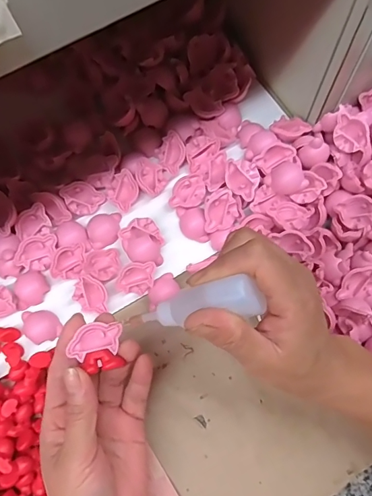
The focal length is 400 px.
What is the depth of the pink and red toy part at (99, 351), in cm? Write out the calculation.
Edges: (66, 348), (118, 348)
Actual size ≈ 3.6 cm
Apparent size = 118 − 66 = 52 px
Depth = focal length × actual size ÷ apparent size = 400 × 3.6 ÷ 52 = 27.7 cm
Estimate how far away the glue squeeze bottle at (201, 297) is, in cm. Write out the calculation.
Edges: (136, 320), (266, 305)
Actual size ≈ 7.5 cm
Apparent size = √((266 − 136)² + (320 − 305)²) = 131 px
Depth = focal length × actual size ÷ apparent size = 400 × 7.5 ÷ 131 = 22.9 cm
